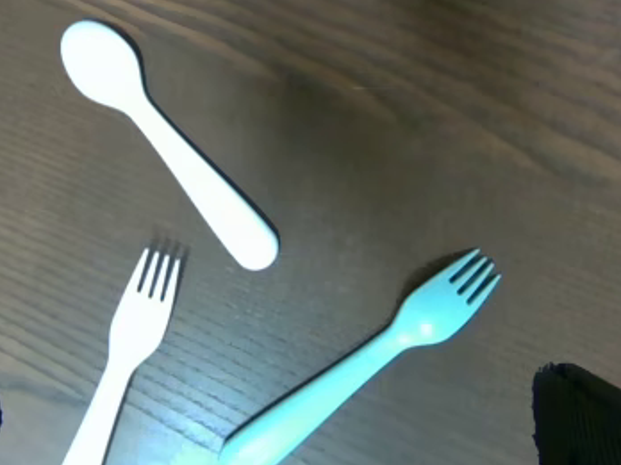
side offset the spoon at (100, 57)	Left 8.0 centimetres.
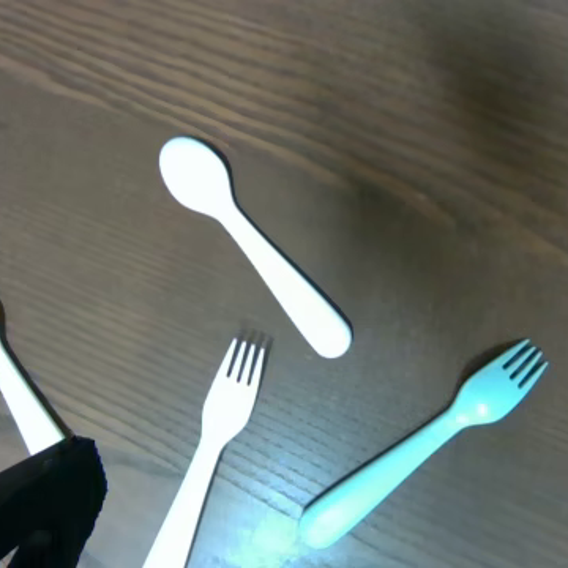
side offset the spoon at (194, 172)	Left 8.0 centimetres.
